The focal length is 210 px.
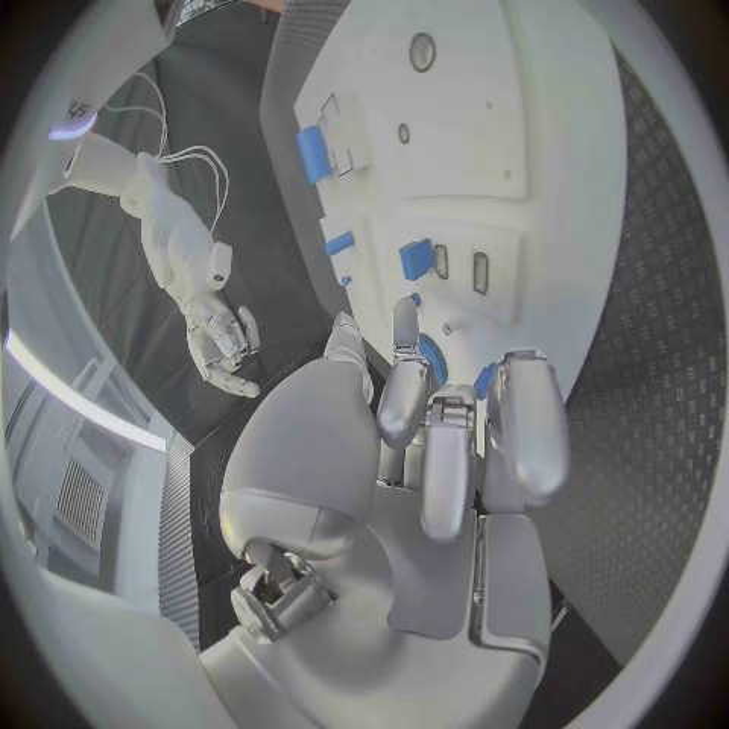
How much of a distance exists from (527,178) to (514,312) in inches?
2.56

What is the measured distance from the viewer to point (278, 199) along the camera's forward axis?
862 mm

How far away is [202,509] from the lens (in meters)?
0.797

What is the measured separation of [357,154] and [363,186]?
0.036 m

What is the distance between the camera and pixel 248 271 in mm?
951

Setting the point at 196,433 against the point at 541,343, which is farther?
the point at 196,433

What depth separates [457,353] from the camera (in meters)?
0.195

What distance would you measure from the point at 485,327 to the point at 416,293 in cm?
8.3

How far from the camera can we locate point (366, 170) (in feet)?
0.572

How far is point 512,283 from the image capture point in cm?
10.0

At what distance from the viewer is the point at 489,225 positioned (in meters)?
0.101

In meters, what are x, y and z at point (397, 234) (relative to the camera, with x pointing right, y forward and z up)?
(0.028, 0.183, 0.103)

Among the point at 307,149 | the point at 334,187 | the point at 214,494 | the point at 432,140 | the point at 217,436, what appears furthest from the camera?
the point at 217,436

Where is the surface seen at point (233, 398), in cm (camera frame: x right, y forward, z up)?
(-86.4, 115.5, -15.8)

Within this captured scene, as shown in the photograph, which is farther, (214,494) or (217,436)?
(217,436)

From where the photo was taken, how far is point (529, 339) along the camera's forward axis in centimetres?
11.3

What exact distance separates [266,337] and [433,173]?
1257 millimetres

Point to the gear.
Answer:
(433, 360)
